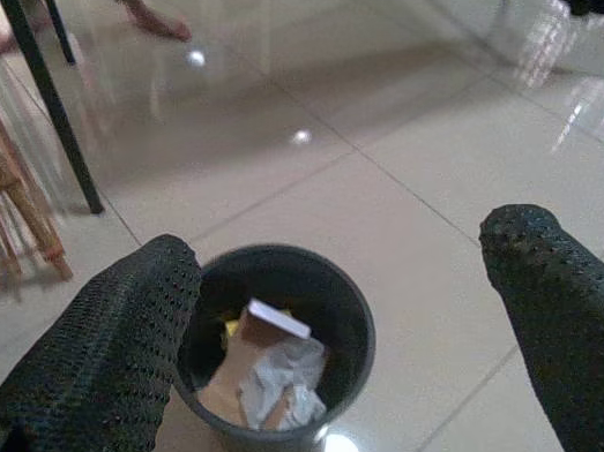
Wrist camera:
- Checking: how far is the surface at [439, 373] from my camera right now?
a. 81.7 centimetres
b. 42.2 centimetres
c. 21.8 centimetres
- a
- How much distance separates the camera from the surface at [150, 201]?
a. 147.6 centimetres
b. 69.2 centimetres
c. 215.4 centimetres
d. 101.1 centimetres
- d
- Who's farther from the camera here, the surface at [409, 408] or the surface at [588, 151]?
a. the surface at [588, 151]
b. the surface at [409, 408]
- a
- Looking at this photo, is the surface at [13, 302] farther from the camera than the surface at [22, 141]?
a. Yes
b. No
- b
